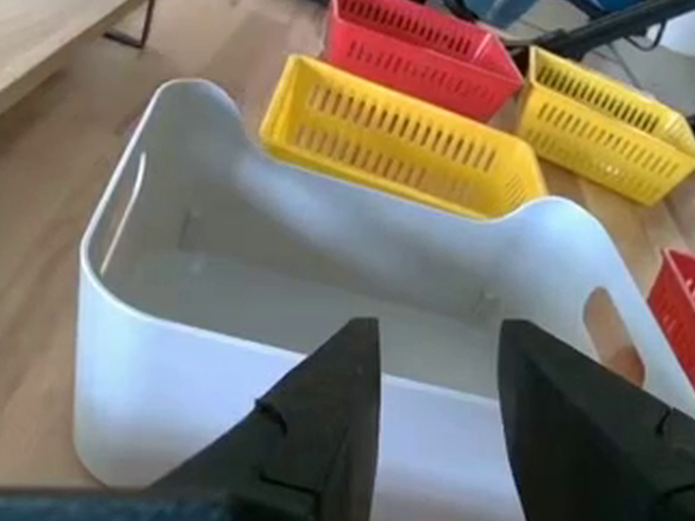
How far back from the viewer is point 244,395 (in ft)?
0.641

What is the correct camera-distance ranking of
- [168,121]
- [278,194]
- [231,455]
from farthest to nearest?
[278,194], [168,121], [231,455]

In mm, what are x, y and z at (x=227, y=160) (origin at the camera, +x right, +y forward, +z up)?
(-53, 311, 45)

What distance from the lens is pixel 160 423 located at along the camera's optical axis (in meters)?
0.204

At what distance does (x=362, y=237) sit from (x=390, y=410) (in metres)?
0.140

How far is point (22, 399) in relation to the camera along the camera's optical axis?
0.236 meters

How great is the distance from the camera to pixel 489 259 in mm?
332

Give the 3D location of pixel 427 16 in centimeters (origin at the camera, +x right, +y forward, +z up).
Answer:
(6.6, 56.1, 20.0)

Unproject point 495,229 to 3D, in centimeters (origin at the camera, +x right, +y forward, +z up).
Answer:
(6.9, 32.1, 1.5)

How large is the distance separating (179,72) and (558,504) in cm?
43.0

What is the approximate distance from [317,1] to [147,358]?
0.562 m

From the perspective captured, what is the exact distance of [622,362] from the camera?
0.251m

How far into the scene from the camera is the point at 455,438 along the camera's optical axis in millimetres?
210

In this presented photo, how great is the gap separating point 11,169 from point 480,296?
0.228 metres

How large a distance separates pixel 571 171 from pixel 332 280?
0.301 meters

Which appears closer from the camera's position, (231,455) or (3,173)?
(231,455)

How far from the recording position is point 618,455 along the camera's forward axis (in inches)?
2.55

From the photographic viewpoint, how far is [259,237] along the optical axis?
33.3 cm

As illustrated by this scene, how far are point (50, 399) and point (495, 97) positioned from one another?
0.382 meters

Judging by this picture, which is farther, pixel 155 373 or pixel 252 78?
pixel 252 78

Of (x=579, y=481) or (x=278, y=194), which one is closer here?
(x=579, y=481)

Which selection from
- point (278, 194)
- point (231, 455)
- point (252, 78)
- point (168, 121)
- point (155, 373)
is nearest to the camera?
point (231, 455)

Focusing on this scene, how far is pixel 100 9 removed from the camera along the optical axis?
39.1 cm
